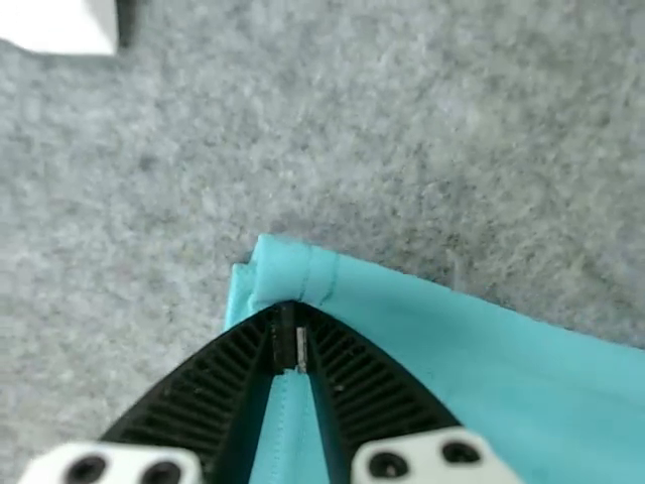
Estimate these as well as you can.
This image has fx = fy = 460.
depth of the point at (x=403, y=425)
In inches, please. roughly 3 in
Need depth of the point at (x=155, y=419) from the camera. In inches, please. roughly 3 in
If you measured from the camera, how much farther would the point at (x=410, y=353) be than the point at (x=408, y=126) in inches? roughly 1 in
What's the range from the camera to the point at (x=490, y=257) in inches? roughly 5 in
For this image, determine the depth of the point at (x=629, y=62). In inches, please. roughly 4 in
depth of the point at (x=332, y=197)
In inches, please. roughly 4 in
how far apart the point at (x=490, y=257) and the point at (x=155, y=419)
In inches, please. roughly 3 in
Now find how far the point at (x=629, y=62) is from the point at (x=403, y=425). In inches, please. roughly 4 in
